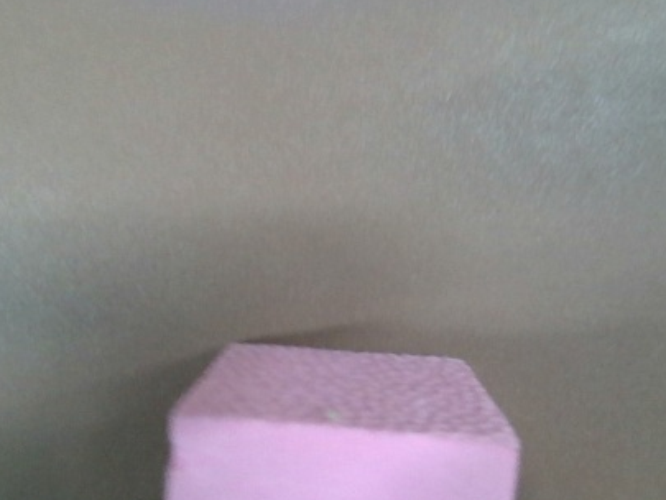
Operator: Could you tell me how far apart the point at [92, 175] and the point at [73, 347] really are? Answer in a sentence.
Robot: It comes to 0.044m.
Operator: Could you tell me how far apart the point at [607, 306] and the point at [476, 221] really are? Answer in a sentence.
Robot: It comes to 0.041m.
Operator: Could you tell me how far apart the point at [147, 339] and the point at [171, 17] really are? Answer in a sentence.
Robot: It comes to 0.079m.
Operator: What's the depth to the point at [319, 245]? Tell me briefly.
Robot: About 0.160m.
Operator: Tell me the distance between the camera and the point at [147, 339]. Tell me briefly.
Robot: Close to 0.162m.
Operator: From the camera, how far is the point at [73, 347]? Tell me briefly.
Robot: Somewhere near 0.163m.
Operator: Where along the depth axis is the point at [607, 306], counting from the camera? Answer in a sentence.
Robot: It's 0.159m away.
